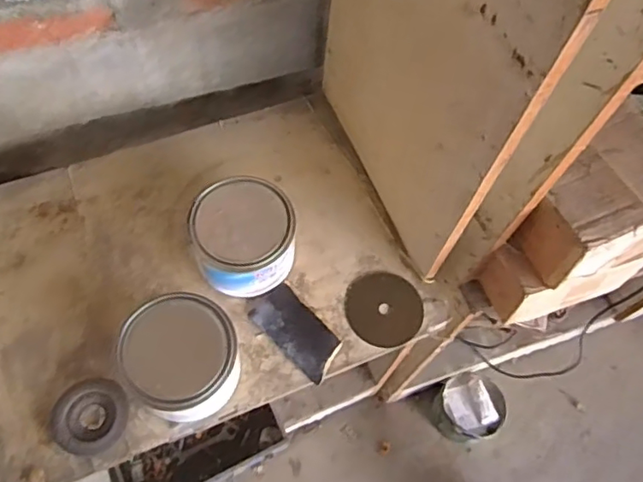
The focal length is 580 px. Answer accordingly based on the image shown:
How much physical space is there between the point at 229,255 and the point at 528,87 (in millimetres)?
396

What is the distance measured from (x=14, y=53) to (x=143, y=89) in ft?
0.563

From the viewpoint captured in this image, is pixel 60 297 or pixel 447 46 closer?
pixel 447 46

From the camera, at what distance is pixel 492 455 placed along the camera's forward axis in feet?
4.451

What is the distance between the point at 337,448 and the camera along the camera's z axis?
1359 millimetres

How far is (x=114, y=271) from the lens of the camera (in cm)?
77.8

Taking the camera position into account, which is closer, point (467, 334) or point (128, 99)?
point (128, 99)

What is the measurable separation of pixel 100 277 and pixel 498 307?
526 mm

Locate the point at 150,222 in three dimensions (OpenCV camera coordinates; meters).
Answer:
(-0.242, -0.026, 0.819)

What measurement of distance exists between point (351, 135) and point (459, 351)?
686mm

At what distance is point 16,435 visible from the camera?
26.60 inches

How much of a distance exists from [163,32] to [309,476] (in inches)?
39.71

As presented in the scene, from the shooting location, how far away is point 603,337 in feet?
4.856

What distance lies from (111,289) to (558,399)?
45.17 inches

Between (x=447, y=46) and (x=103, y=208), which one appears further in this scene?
(x=103, y=208)

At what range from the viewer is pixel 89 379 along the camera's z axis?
71.4cm

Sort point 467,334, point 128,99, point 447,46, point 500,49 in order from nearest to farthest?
point 500,49, point 447,46, point 128,99, point 467,334

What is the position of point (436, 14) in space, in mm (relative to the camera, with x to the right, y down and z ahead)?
(106, -210, 536)

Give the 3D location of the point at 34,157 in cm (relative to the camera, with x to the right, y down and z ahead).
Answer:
(-46.5, -13.5, 94.2)

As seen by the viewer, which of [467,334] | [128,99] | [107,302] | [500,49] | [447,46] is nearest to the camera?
[500,49]

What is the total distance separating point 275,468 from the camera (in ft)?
4.378

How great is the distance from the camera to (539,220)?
62.4 centimetres

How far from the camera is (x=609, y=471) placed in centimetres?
136.7
